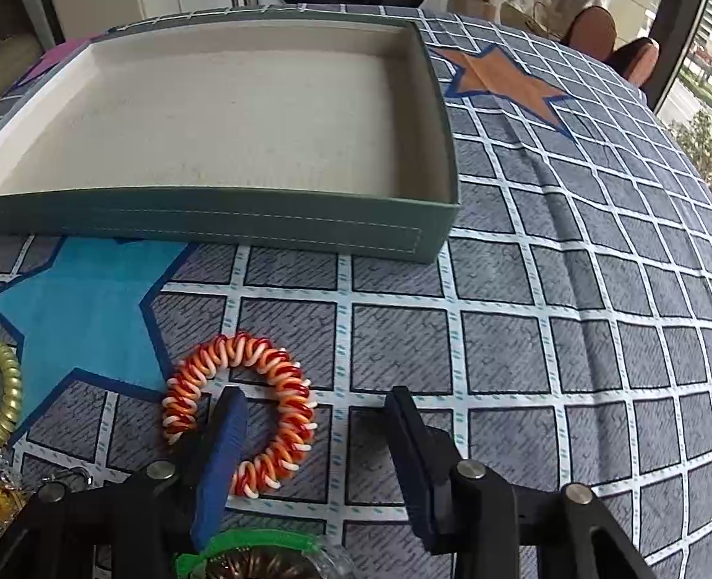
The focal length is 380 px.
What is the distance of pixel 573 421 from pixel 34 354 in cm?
22.9

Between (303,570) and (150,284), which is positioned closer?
(303,570)

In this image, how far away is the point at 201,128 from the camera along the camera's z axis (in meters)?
0.197

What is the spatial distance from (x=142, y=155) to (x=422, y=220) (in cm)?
16.0

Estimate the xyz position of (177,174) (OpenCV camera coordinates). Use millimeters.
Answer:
(-91, -61, 175)

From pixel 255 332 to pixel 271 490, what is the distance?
58mm

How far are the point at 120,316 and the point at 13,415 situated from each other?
6.6cm

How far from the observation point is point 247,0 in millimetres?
854

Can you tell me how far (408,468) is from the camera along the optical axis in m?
0.089

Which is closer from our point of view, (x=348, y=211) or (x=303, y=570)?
(x=303, y=570)

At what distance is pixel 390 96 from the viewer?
229mm

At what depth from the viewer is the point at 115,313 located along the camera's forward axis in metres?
0.135

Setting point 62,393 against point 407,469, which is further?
point 62,393

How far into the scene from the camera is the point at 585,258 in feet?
0.564

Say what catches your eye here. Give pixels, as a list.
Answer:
- red-white coil bracelet (295, 419)

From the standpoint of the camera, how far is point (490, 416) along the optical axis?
128 millimetres

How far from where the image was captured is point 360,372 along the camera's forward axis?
0.134 metres

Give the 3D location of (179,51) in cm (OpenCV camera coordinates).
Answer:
(-14.3, -20.7, 25.2)
